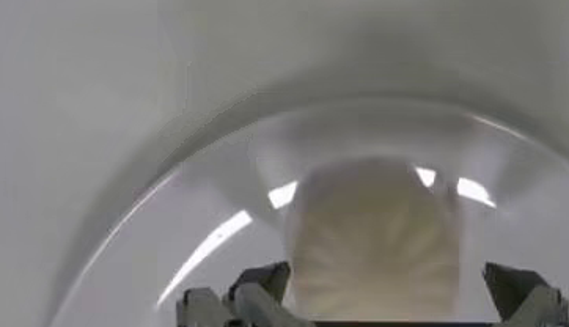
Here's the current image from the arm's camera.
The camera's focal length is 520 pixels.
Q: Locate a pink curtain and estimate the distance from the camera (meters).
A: Pink curtain not visible
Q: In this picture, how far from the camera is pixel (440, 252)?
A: ~0.256 meters
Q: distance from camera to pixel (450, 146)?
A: ~0.244 meters
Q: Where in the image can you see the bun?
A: (374, 238)
